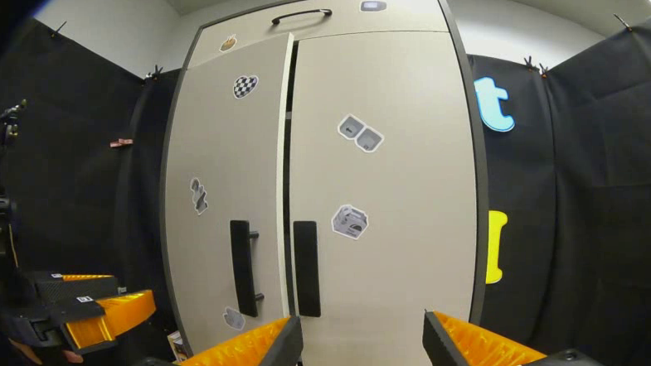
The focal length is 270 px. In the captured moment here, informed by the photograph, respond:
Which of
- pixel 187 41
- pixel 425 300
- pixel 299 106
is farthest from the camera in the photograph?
pixel 187 41

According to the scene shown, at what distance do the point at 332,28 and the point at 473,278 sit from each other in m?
0.50

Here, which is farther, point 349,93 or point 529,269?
point 529,269

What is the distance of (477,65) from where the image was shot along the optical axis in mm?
999

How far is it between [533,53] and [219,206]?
169.2 cm

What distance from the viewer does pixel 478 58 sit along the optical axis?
1.01 meters

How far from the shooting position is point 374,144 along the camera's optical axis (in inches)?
13.14

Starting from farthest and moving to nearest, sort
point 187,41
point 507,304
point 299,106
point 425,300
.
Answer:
point 187,41 > point 507,304 > point 299,106 > point 425,300

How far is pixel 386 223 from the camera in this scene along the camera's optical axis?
31.7 centimetres

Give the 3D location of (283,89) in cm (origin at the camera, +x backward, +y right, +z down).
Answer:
(-32.2, -5.7, -13.8)

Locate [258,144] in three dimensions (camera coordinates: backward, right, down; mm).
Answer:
(-323, -84, -55)

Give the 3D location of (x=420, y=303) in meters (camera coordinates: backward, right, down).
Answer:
(-0.295, 0.120, 0.177)

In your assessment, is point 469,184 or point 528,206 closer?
point 469,184

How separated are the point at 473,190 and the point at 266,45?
0.37 m

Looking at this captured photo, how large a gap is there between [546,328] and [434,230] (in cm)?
110.6

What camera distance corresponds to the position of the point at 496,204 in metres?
0.88

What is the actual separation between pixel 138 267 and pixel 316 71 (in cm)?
110.4

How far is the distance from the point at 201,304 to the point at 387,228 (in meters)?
0.31

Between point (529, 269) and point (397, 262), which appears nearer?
point (397, 262)

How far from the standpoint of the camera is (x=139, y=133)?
998mm

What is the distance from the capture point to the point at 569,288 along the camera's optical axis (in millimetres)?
645

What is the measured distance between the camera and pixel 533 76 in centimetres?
94.0

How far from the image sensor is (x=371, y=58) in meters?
0.35
